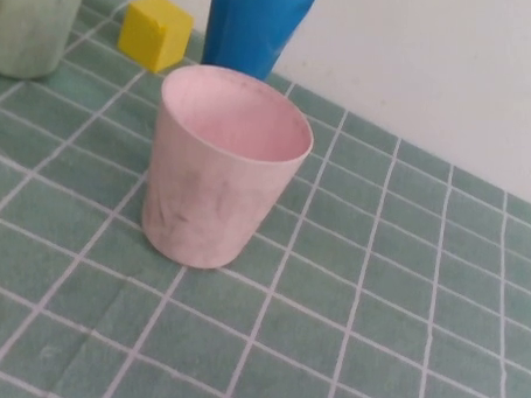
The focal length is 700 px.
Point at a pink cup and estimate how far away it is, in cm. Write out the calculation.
Position in the image: (232, 140)
Endpoints: (212, 267), (244, 75)
Apparent size = √((244 - 212)² + (267 - 75)²) = 195 px
Real size ≈ 10.4 cm
Distance from the camera = focal length × real size / apparent size = 700 × 10.4 / 195 = 37.3 cm
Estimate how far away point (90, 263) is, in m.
0.360
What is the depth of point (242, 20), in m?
0.392
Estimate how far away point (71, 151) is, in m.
0.417
